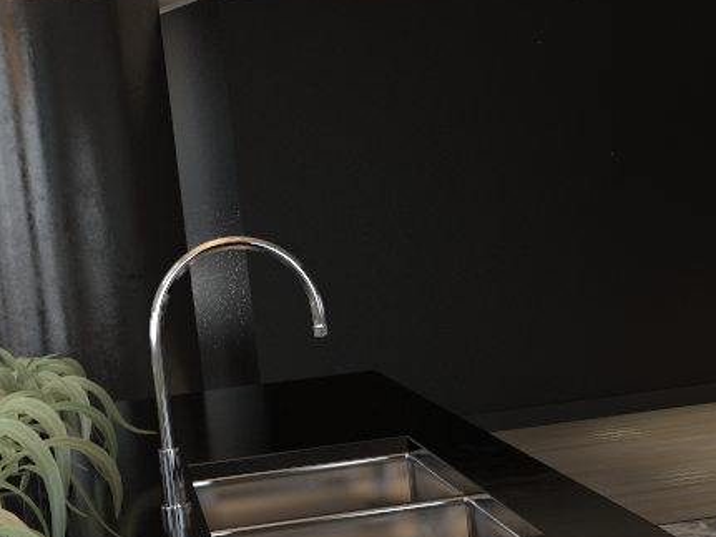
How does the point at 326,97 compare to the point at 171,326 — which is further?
the point at 326,97

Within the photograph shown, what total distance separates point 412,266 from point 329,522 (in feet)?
21.4

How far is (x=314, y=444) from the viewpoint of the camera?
2.78 m

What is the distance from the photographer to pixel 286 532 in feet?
7.48

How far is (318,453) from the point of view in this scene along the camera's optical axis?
2747 millimetres

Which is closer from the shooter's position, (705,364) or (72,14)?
(72,14)

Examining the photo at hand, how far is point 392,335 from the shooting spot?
28.8 feet

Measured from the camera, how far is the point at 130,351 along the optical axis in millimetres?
4771

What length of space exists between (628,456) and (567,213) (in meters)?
1.80

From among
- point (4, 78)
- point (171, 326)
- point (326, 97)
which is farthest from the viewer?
point (326, 97)

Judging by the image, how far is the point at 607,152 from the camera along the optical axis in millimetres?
8964

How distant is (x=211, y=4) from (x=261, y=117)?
70 cm

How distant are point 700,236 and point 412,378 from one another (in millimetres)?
1993

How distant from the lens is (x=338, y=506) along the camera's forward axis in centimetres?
276

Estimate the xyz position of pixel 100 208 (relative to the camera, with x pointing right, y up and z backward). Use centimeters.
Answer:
(-82, 19, -471)

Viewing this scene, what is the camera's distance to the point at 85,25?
15.4ft

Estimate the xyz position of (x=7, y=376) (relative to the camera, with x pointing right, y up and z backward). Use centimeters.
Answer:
(-62, -19, -257)

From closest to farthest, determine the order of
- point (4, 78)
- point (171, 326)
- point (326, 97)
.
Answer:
point (4, 78)
point (171, 326)
point (326, 97)

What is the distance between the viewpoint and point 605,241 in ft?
29.5

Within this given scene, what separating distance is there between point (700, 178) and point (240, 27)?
2.94 metres

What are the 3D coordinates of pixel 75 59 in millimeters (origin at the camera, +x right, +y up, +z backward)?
(-888, 654, -4677)

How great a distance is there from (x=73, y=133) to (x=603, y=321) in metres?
5.01
